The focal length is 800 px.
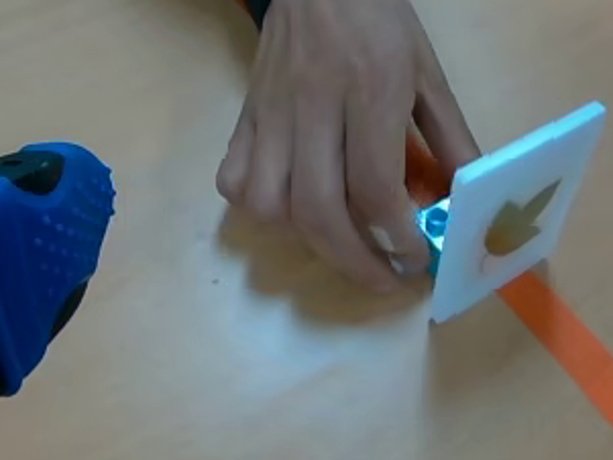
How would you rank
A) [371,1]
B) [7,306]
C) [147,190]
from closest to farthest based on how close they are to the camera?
[7,306]
[371,1]
[147,190]

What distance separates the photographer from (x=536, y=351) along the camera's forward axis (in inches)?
12.14

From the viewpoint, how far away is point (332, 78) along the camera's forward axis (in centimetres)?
30.2

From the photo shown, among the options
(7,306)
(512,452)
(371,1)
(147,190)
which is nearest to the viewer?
(7,306)

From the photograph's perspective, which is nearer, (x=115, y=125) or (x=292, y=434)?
(x=292, y=434)

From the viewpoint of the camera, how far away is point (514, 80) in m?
0.377

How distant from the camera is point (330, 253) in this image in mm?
307

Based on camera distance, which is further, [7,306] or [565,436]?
[565,436]

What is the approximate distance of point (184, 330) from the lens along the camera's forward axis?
31.5cm

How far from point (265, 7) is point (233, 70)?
0.148 ft

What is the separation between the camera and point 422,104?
31.8cm

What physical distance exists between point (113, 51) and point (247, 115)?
10.0 cm

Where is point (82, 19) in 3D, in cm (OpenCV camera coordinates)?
(-11.1, -10.5, 39.6)

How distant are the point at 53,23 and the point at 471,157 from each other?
0.713 ft

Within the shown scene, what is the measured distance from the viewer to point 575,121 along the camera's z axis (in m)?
0.256

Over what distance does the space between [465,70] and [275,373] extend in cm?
17.3

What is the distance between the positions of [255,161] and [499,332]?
115mm

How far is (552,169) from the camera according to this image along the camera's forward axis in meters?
0.269

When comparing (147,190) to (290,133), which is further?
(147,190)

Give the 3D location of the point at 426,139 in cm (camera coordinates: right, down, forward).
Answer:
(5.0, -3.7, 32.6)

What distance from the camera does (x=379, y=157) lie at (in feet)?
0.965

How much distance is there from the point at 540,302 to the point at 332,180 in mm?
98

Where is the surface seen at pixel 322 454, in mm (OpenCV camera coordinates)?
(6, 78, 291)
